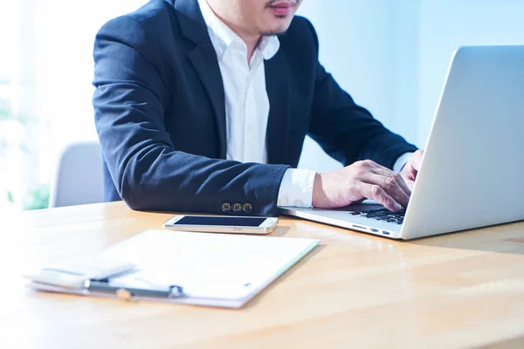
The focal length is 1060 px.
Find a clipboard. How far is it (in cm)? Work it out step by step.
Pixel: (193, 269)
Edges: (28, 284), (316, 245)
Size in pixels = √((316 − 28)² + (284 − 245)²) = 291 px
True size ≈ 34.8 cm
Distance = focal length × true size / size in pixels = 1060 × 34.8 / 291 = 126.8 cm
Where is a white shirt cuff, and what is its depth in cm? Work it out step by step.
Pixel: (296, 188)
Edges: (287, 205), (306, 169)
Size in pixels = √((306 − 287)² + (205 − 169)²) = 41 px
True size ≈ 6.1 cm
Distance = focal length × true size / size in pixels = 1060 × 6.1 / 41 = 157.7 cm
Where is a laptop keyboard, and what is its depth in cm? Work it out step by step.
Pixel: (382, 215)
Edges: (349, 213), (403, 216)
Size in pixels = √((403 − 349)² + (216 − 213)²) = 54 px
True size ≈ 7.8 cm
Distance = focal length × true size / size in pixels = 1060 × 7.8 / 54 = 153.1 cm
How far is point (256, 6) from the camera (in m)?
2.086
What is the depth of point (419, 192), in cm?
137.2
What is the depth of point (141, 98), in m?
1.821
